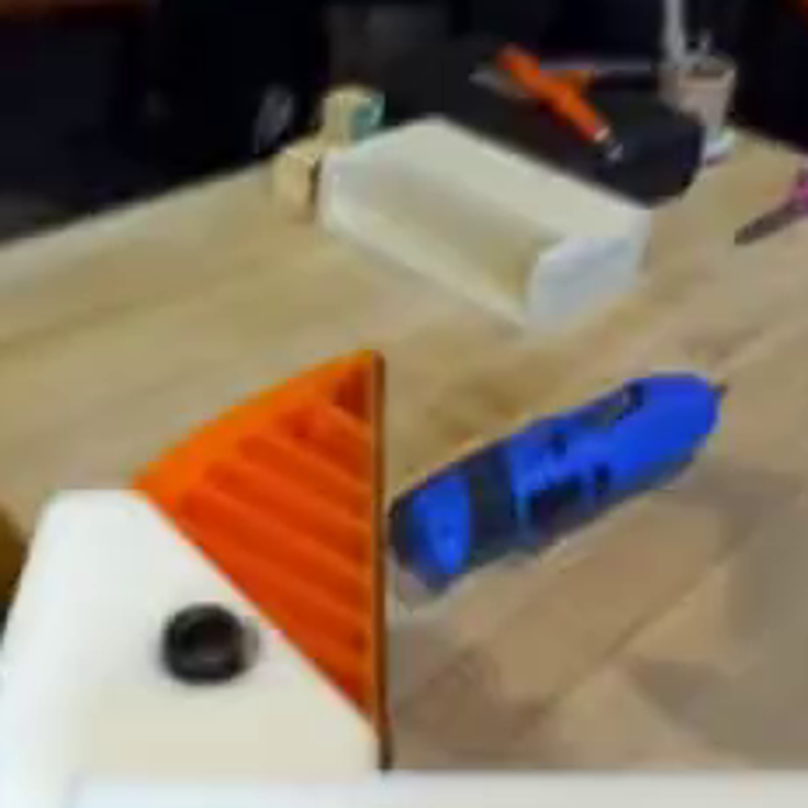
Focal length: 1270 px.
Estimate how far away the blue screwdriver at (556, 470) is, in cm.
59.0
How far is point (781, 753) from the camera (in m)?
0.510
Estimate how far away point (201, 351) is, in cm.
71.1
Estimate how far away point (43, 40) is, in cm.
349.1
